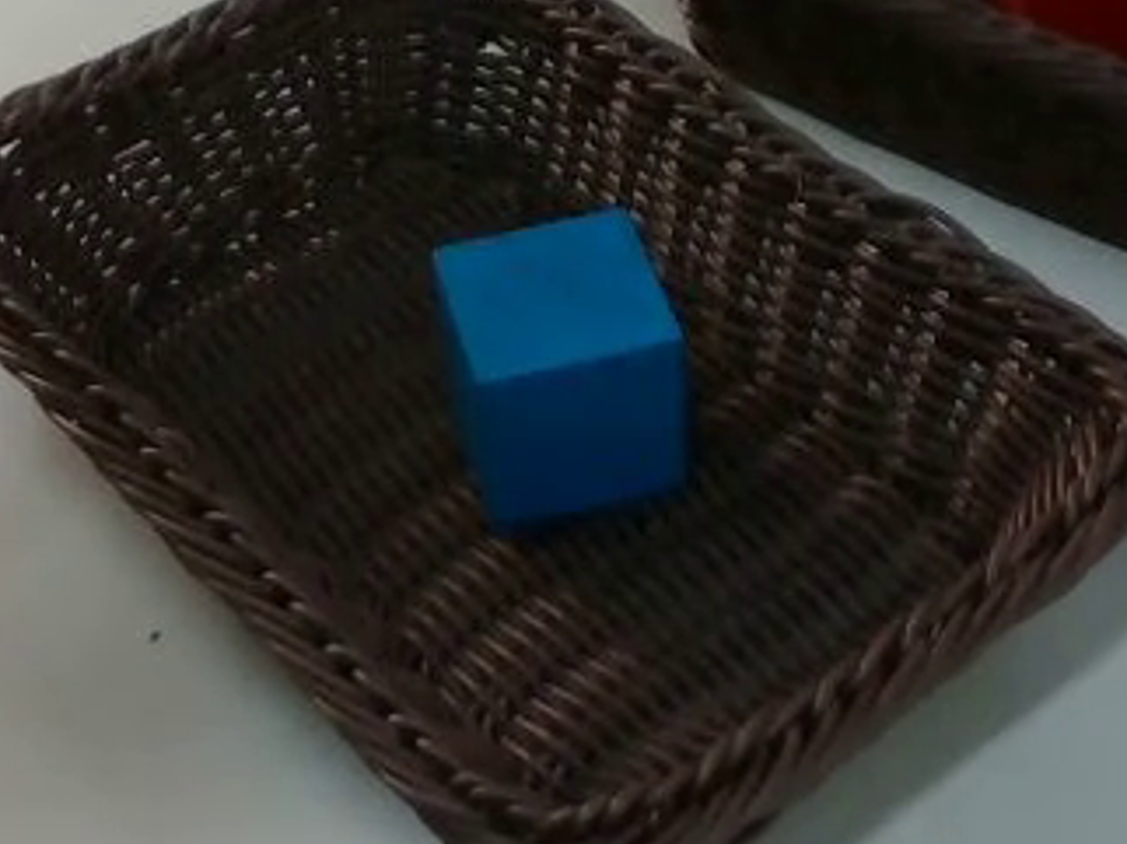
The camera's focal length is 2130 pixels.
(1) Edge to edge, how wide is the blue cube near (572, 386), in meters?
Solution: 0.053 m wide.
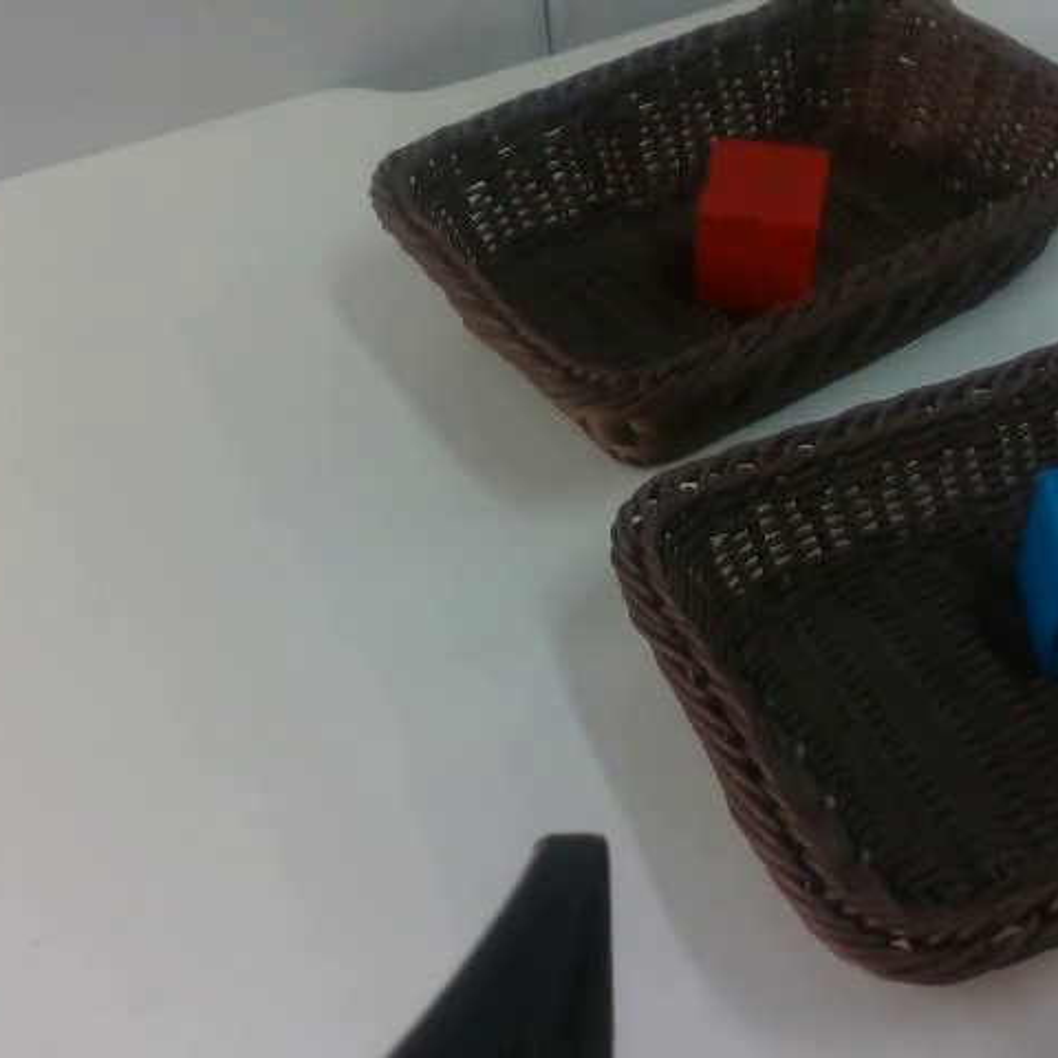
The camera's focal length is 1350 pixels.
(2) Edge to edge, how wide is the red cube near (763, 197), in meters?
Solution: 0.047 m wide.
